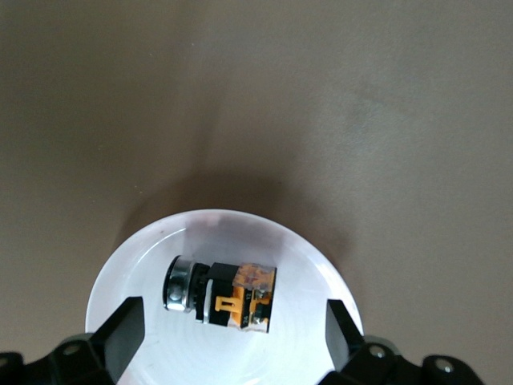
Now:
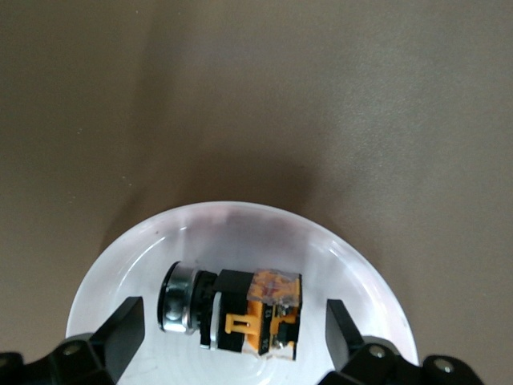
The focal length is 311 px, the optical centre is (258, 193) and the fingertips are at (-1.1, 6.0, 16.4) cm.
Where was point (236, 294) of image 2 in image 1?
[224, 281]
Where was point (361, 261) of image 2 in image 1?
[322, 259]
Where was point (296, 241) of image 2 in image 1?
[274, 242]
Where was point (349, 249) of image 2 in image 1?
[314, 249]
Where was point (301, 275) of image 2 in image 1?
[276, 268]
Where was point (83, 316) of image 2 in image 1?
[101, 299]
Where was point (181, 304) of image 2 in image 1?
[181, 288]
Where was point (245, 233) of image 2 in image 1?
[233, 234]
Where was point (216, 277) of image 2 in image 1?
[209, 268]
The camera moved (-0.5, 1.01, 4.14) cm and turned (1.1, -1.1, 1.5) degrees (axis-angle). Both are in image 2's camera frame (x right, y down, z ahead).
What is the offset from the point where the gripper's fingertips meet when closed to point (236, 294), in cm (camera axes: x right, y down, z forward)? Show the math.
Match in image 1: (224, 281)
Lens distortion: small
Corrected for the turn = (224, 281) rotated by (-1.1, 1.1, -1.5) degrees = (232, 288)
Shift in y = 288 − 294 = -6 px, too small to triangulate
Estimated depth ≈ 13.8 cm
Right of the camera = (x − centre x) × depth / focal length = (236 − 258) × 13.8 / 311 = -1.0 cm
Down from the camera = (y − centre y) × depth / focal length = (294 − 193) × 13.8 / 311 = 4.5 cm
From the fingertips = (right, down, depth) − fingertips = (-1.0, 4.5, 13.8) − (-1.1, 6.0, 16.4) = (0.1, -1.5, -2.6) cm
If I closed now, would that point be between the fingertips? maybe
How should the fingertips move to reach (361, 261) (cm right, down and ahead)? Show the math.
Match in image 1: (322, 259)
Lens distortion: small
Corrected for the turn = (322, 259) rotated by (-1.1, 1.1, -1.5) degrees = (330, 264)
Shift in x = 330 − 361 = -31 px
Pixels from centre = 330 − 258 = 72 px
Depth = (focal length × move right − pixels from centre × move ahead) / shift = (311 × (-0.5) − 72 × 4.14) / (-31) = (-155.5 − 298.08) / (-31) = -453.58 / (-31) = 14.6 cm
Right of the camera = (x − centre x) × depth / focal length = (361 − 258) × 14.6 / 311 = 4.8 cm
Down from the camera = (y − centre y) × depth / focal length = (261 − 193) × 14.6 / 311 = 3.2 cm
From the fingertips = (right, down, depth) − fingertips = (4.8, 3.2, 14.6) − (-1.1, 6.0, 16.4) = (5.9, -2.8, -1.8) cm
If I closed now, would that point be between the fingertips? no
